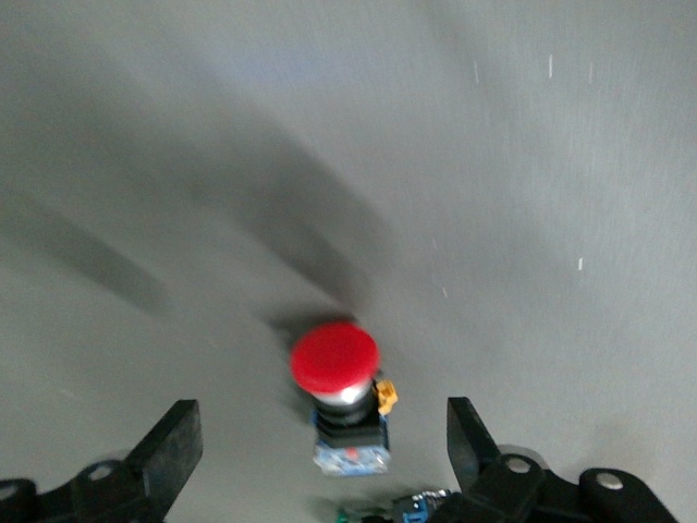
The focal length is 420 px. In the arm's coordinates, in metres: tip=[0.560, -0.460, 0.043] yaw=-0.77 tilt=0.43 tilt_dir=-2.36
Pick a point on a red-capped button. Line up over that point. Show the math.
Red-capped button: pixel (334, 356)
Where the gripper would land: (327, 398)
Error right in the picture ≈ 0.003 m
Error up in the picture ≈ 0.013 m
Picture right, in the arm's axes = (cos(yaw), sin(yaw)) = (cos(-0.77), sin(-0.77)) = (0.718, -0.696)
Picture up, in the arm's axes = (-sin(yaw), cos(yaw)) = (0.696, 0.718)
Move = error right * picture right + error up * picture up = 0.003 * (0.718, -0.696) + 0.013 * (0.696, 0.718) = (0.011, 0.007) m
Goal = tip + move = (0.560, -0.460) + (0.011, 0.007) = (0.571, -0.453) m
Distance to move = sqrt(0.011^2 + 0.007^2) = 0.013 m
Lined up already (within 0.02 m)? 0.013 < 0.02, so yes
